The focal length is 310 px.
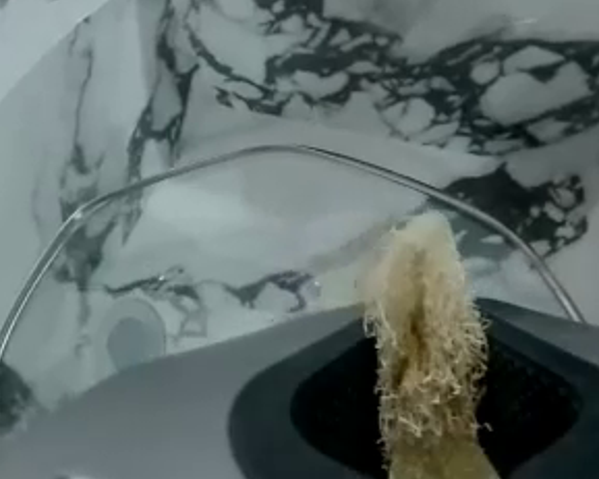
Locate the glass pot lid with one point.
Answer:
(222, 258)

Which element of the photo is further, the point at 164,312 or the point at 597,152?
the point at 164,312

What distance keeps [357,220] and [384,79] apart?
9.1cm

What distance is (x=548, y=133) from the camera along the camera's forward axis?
143 mm

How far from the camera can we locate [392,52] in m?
0.147

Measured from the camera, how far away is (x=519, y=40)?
102 mm

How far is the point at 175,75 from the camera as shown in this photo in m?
0.223

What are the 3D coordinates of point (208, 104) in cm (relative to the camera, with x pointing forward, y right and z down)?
(26.6, -8.4, -10.9)

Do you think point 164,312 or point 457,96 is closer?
point 457,96

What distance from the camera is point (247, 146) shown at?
248 millimetres

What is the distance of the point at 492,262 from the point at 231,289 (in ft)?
0.521

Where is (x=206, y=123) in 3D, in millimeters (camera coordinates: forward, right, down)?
(270, -84, -94)

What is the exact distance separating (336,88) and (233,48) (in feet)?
0.263

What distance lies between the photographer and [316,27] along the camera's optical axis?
15.6 cm

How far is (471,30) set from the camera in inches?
4.37

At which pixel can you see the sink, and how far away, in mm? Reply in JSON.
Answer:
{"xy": [502, 71], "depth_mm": 122}

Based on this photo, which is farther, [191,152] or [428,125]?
[191,152]

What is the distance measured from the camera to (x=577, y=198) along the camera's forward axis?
0.518ft

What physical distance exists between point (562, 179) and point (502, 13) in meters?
0.137
